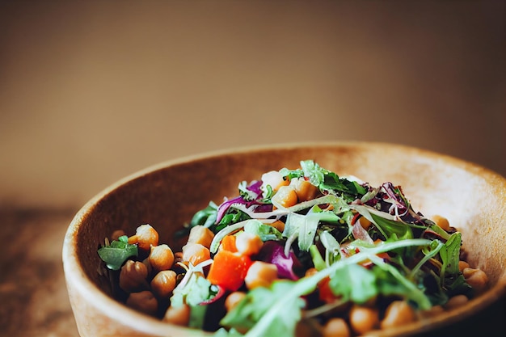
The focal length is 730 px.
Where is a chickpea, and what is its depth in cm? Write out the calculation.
Position in the image: (398, 314)
Endpoints: (380, 324), (412, 308)
Size in the image = √((412 − 380)² + (324 − 308)²) = 36 px
Actual size ≈ 1.3 cm
Distance from the camera = focal length × actual size ÷ size in the image = 730 × 1.3 ÷ 36 = 26.4 cm
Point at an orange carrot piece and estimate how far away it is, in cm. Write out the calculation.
Position in the image: (229, 270)
Endpoints: (209, 281), (248, 257)
Size in the image = √((248 − 209)² + (281 − 257)²) = 46 px
Actual size ≈ 1.9 cm
Distance from the camera = focal length × actual size ÷ size in the image = 730 × 1.9 ÷ 46 = 30.2 cm
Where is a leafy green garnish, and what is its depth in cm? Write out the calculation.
Position in the image: (354, 284)
Endpoints: (331, 278), (377, 288)
Size in the image = √((377 − 331)² + (288 − 278)²) = 47 px
Actual size ≈ 1.8 cm
Distance from the camera = focal length × actual size ÷ size in the image = 730 × 1.8 ÷ 47 = 28.0 cm
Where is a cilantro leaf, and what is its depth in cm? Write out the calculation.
Position in the image: (117, 252)
Endpoints: (102, 259), (136, 245)
Size in the image = √((136 − 102)² + (259 − 245)²) = 37 px
Actual size ≈ 1.7 cm
Distance from the camera = focal length × actual size ÷ size in the image = 730 × 1.7 ÷ 37 = 33.5 cm
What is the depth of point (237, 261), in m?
0.303
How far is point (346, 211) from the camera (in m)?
0.325
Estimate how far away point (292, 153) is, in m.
0.436
